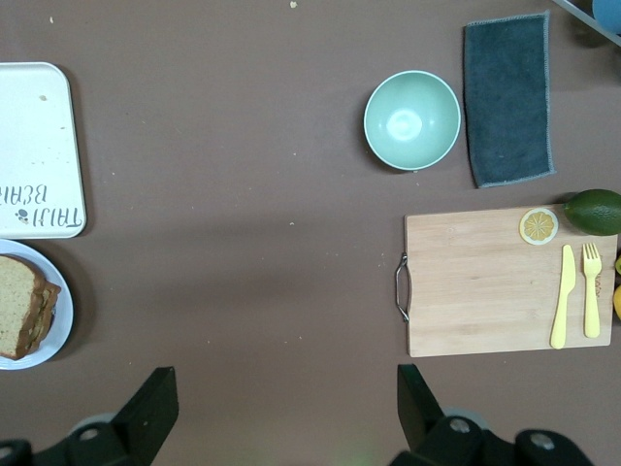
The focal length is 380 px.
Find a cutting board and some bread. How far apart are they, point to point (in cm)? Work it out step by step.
Cutting board: at (483, 286), depth ≈ 60.1 cm
Bread: at (29, 296), depth ≈ 55.9 cm
Offset in the image plane ≈ 70.1 cm
Depth offset = 60.1 - 55.9 = 4.2 cm
Straight-line distance = sqrt(offset in the image plane^2 + depth offset^2) = sqrt(70.1^2 + 4.2^2) = 70.2 cm
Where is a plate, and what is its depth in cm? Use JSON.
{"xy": [56, 337], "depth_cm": 60.8}
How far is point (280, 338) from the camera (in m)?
0.632
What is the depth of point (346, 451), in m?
0.666
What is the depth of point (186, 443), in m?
0.669
